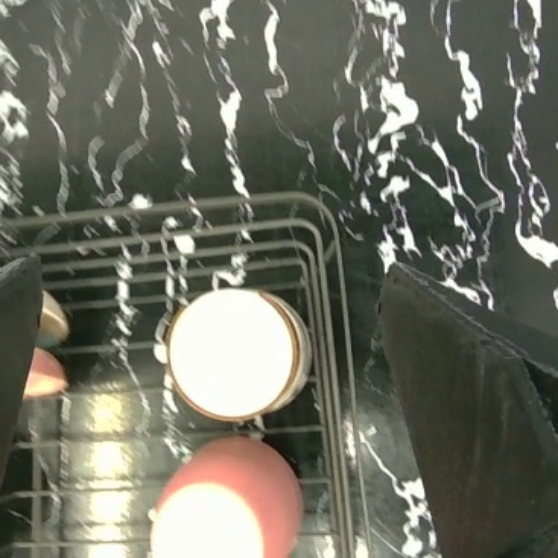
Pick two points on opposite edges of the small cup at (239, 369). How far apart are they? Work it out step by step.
True span ≈ 6.6 cm
Opposite edges: (239, 289), (239, 420)
Apparent span = 420 − 289 = 131 px
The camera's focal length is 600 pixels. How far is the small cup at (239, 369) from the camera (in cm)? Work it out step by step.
Depth = focal length × true span ÷ apparent span = 600 × 6.6 ÷ 131 = 30.2 cm
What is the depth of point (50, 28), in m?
0.51
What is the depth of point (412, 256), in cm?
41.0
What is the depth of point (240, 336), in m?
0.31
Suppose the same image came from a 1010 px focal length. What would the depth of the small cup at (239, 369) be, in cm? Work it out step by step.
Depth = focal length × true span ÷ apparent span = 1010 × 6.6 ÷ 131 = 50.9 cm
